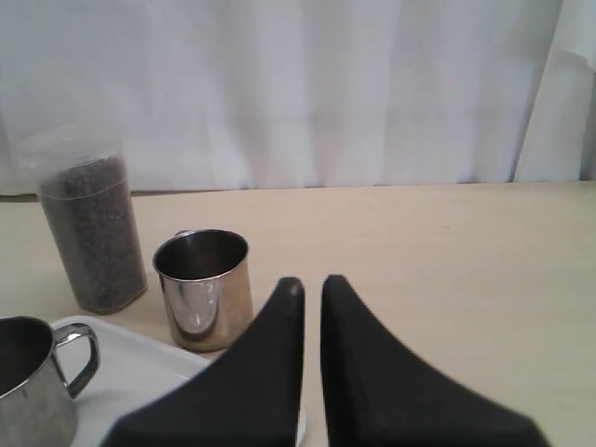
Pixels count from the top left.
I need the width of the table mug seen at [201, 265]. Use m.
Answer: About 0.074 meters across.
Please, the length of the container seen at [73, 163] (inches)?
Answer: It comes to about 7.2 inches.
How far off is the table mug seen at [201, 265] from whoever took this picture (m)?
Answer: The camera is 0.448 meters from the table mug seen at [201, 265].
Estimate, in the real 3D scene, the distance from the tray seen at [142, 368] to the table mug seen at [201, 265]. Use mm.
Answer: About 104 millimeters, straight-line.
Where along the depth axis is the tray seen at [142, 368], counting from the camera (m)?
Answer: 0.394 meters, roughly.
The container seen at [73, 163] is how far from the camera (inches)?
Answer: I'd say 15.4 inches.
